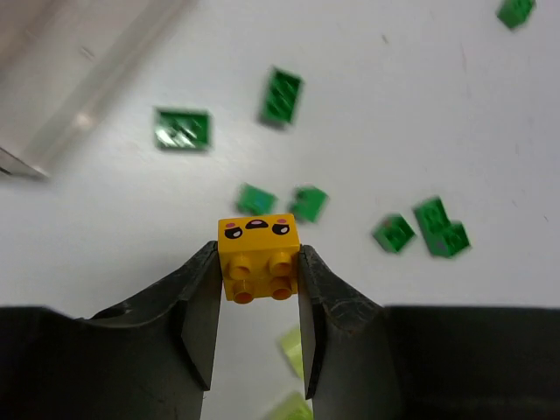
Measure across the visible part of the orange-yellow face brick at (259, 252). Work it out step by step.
Actual size: about 3.5 cm
Endpoints: (256, 216), (263, 297)
Size in pixels = sqrt((263 - 256)^2 + (297 - 216)^2) = 81 px
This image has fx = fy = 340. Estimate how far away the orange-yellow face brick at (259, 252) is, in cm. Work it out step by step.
Distance from the camera = focal length * actual size / size in pixels = 340 * 3.5 / 81 = 14.7 cm
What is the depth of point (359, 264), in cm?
38.1
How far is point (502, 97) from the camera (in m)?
0.430
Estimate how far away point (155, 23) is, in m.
0.317
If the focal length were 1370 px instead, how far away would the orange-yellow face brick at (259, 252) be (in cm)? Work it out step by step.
Distance from the camera = focal length * actual size / size in pixels = 1370 * 3.5 / 81 = 59.2 cm
